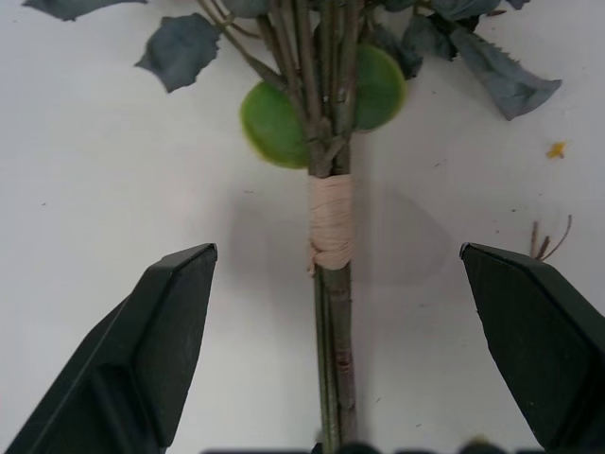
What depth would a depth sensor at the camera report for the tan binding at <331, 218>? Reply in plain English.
About 4.2 in from the camera.
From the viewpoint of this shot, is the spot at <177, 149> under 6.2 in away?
yes
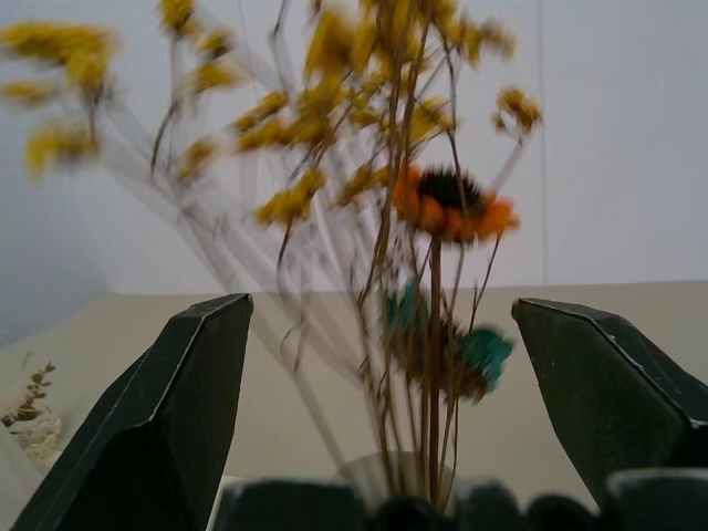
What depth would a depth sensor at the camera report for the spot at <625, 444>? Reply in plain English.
About 2.7 in from the camera.
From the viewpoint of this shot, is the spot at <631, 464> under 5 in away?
yes
